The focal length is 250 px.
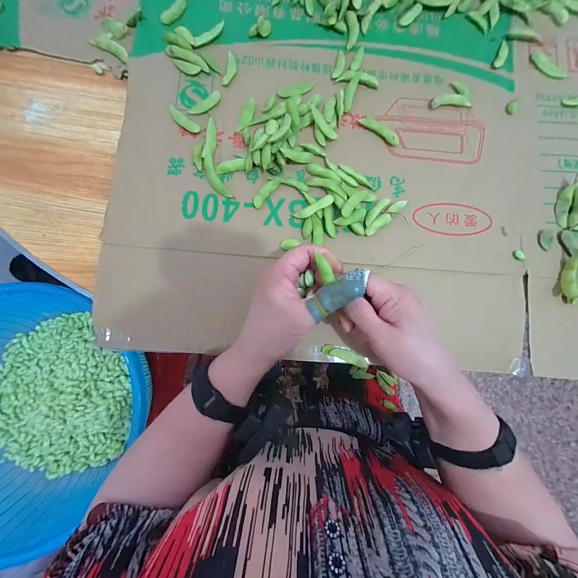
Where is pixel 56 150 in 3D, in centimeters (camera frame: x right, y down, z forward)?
(-28.9, -17.1, 31.2)

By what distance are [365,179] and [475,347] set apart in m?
0.24

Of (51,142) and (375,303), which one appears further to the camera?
(51,142)

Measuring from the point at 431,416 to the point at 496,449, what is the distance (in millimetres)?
53

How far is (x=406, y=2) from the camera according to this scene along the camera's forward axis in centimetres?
33.7

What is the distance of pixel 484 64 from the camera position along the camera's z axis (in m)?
0.34

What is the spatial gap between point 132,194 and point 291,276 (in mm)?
224

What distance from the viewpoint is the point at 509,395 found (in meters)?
0.96

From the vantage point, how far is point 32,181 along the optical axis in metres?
0.31

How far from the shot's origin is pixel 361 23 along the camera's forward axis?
1.095 feet

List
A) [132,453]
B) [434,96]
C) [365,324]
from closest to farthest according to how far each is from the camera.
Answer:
[365,324] → [132,453] → [434,96]

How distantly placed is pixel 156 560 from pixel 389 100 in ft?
1.68

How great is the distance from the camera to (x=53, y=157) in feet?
1.02

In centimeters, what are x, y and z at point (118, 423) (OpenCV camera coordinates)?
(-32.4, 25.6, 47.9)

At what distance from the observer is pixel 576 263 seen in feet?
0.94

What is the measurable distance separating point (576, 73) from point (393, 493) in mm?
561

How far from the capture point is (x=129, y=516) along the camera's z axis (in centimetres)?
21.3

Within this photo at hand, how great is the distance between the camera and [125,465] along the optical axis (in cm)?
24.7

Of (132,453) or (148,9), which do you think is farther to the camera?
(148,9)

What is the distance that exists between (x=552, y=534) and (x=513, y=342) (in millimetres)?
175

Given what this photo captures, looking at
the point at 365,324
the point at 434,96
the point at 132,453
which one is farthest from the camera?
the point at 434,96

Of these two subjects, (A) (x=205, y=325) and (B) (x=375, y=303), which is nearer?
(B) (x=375, y=303)

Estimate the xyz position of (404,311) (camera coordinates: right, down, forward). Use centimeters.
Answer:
(9.8, 1.9, 21.2)
